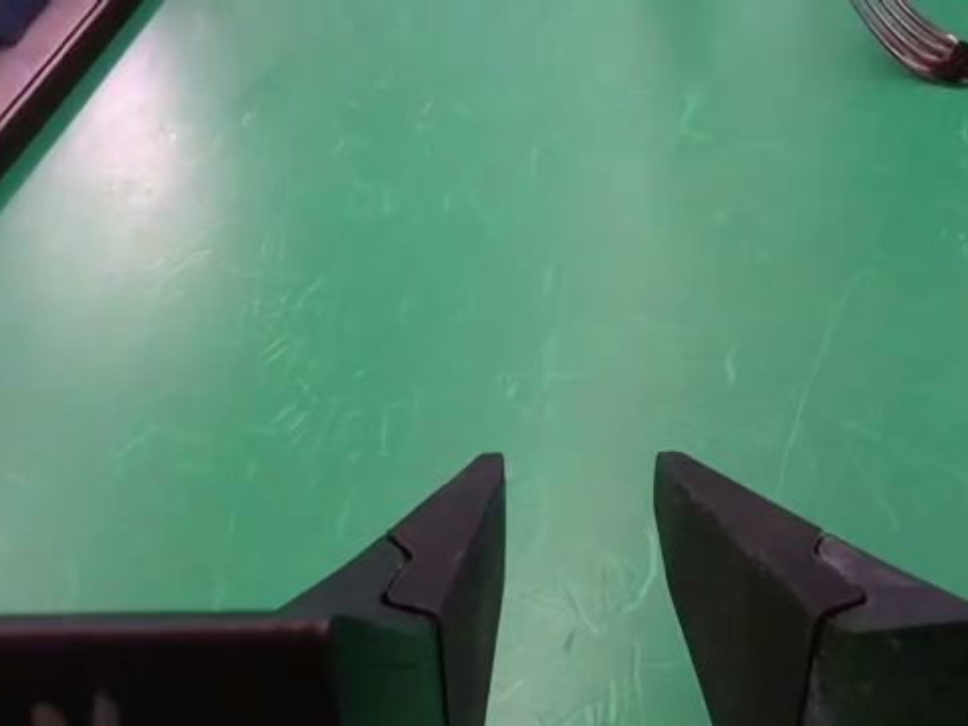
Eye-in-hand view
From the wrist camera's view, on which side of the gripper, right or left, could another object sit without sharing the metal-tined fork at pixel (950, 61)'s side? Left
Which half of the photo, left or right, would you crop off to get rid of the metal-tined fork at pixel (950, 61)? Right
